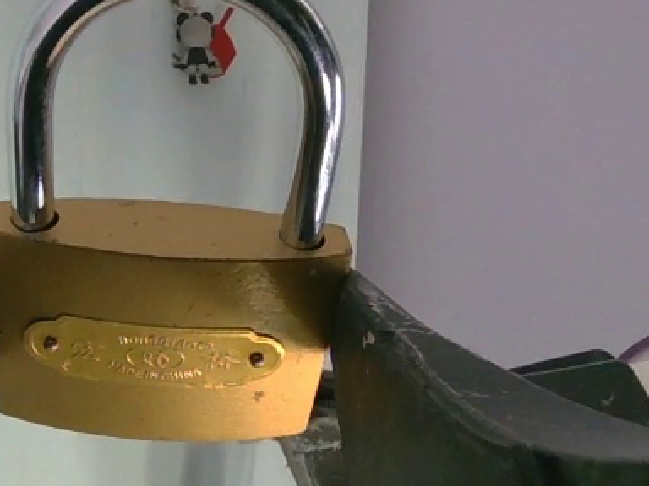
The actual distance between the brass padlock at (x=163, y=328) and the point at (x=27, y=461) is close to 37.6 cm.
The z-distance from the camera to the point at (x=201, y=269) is 12.7 cm.
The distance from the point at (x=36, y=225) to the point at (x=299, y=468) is 9.0 cm.
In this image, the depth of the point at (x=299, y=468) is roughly 17.6 cm.
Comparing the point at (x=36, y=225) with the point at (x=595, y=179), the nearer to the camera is the point at (x=36, y=225).
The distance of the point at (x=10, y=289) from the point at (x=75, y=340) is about 1.5 cm.
